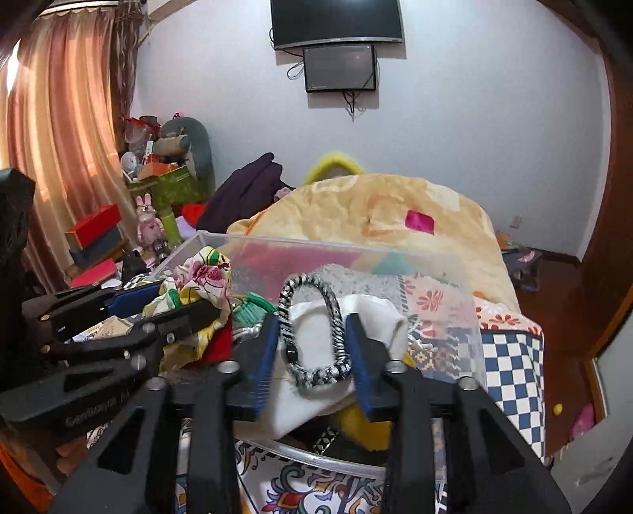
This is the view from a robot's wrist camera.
- Can you tell if the white fabric bag near column 312, row 332 is more than 6 centimeters away from the camera? (Y/N)
- Y
- Say which is more distant from the camera: the surface at column 295, row 133 or the surface at column 108, row 304.
- The surface at column 295, row 133
- Give the depth of the surface at column 498, row 317 relative to the camera.
- 22.0 centimeters
- The surface at column 465, row 134 and the surface at column 382, row 272: which is further from the camera?
- The surface at column 465, row 134
- What distance is there between the surface at column 108, row 304 and the white fabric bag near column 312, row 332?
- 13.5 centimeters
- Let me know the depth of the surface at column 306, row 64.
- 102.9 centimeters
- How far does the camera sit from the surface at column 370, row 373?
- 7.9 centimeters
